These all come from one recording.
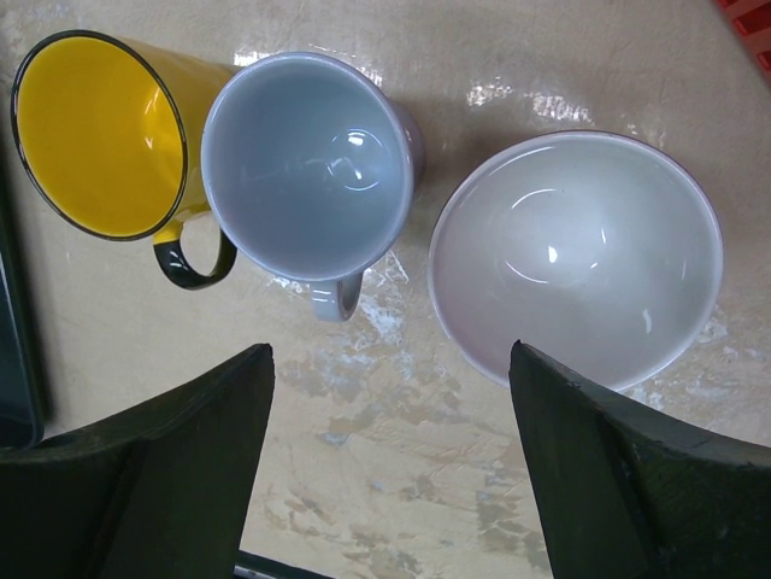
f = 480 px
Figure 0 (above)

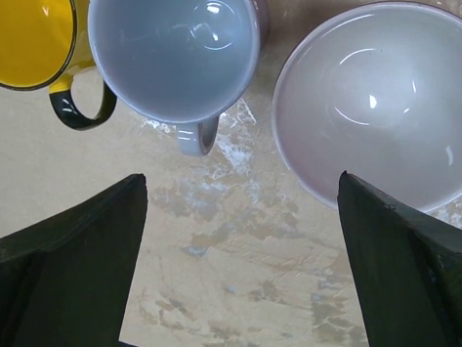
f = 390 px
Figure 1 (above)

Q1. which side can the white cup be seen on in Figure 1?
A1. right

